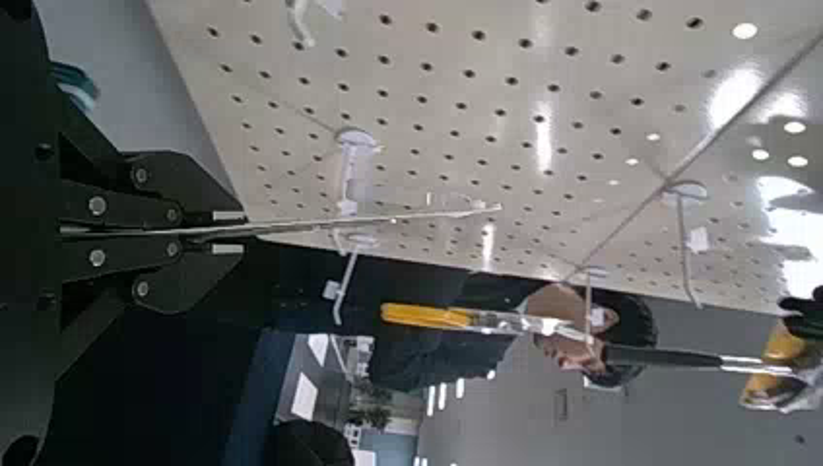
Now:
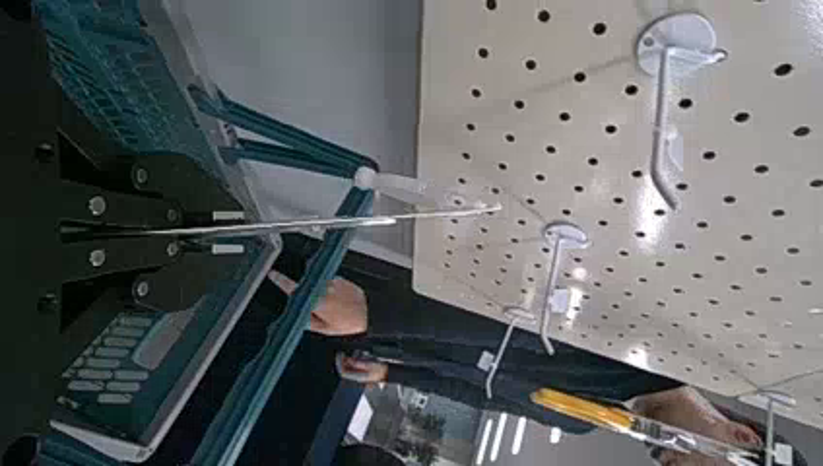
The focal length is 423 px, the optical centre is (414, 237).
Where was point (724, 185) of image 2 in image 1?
[459, 58]
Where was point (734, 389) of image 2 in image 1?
[561, 272]
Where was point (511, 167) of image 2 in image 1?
[276, 76]
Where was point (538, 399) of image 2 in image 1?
[387, 315]
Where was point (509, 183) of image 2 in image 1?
[282, 94]
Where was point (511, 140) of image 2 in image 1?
[259, 42]
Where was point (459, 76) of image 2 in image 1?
out of view
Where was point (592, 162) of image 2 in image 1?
[341, 53]
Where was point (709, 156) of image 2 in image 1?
[434, 28]
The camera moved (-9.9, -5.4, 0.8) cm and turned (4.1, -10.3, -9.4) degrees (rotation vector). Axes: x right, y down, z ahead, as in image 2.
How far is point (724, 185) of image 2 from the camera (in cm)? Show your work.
In image 1: (459, 58)
Lens distortion: small
Without the rotation = (459, 58) rotated by (-4.1, 10.3, 9.4) degrees = (563, 102)
Disparity in x = 563 − 724 = -161 px
Pixels from centre = 563 − 414 = 149 px
Depth = (focal length × move right − pixels from centre × move ahead) ÷ disparity = (423 × (-9.9) − 149 × 0.8) ÷ (-161) = (-4187.7 − 119.2) ÷ (-161) = -4306.9 ÷ (-161) = 26.8 cm
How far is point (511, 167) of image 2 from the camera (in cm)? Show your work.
In image 1: (276, 76)
Lens distortion: small
Without the rotation = (276, 76) rotated by (-4.1, 10.3, 9.4) degrees = (382, 102)
Disparity in x = 382 − 511 = -129 px
Pixels from centre = 382 − 414 = -32 px
Depth = (focal length × move right − pixels from centre × move ahead) ÷ disparity = (423 × (-9.9) − (-32) × 0.8) ÷ (-129) = (-4187.7 − (-25.6)) ÷ (-129) = -4162.1 ÷ (-129) = 32.3 cm
